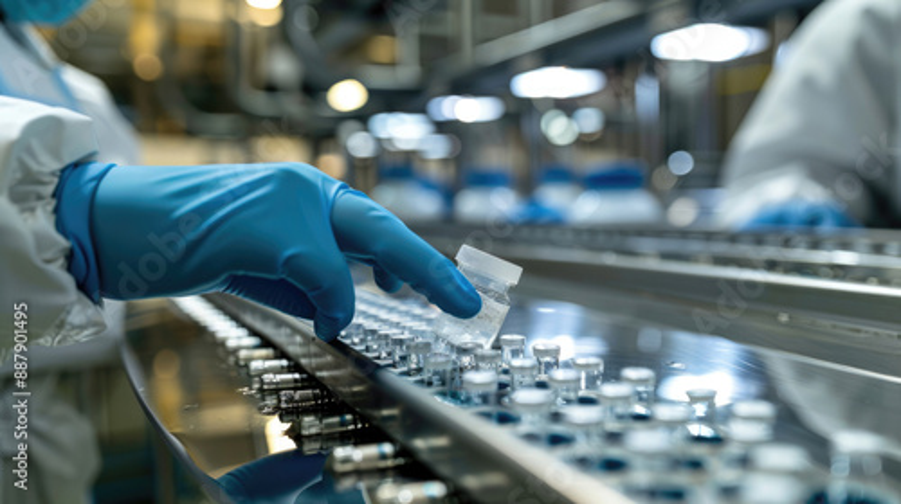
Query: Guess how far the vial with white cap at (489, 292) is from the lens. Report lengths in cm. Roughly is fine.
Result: 40 cm.
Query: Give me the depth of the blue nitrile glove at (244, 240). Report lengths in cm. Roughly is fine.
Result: 42 cm.
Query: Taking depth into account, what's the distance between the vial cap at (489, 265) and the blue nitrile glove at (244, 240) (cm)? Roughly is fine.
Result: 12 cm.
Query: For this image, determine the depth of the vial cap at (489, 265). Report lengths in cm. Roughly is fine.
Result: 40 cm.
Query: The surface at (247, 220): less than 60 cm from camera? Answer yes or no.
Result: Yes.
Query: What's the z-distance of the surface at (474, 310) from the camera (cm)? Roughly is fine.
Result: 39 cm.
